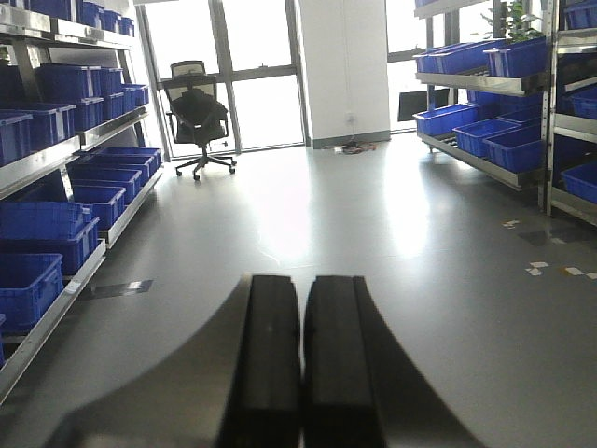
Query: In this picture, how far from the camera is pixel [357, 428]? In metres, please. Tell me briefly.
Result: Roughly 0.07 m.
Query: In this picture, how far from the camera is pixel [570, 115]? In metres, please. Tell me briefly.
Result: Roughly 2.36 m.
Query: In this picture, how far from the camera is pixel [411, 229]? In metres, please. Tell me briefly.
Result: Roughly 2.67 m.
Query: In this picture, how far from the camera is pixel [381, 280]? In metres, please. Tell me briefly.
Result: Roughly 2.12 m.
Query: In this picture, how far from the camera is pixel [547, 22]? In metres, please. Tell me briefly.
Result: Roughly 2.34 m.
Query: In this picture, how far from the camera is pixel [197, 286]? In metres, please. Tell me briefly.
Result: Roughly 2.27 m.
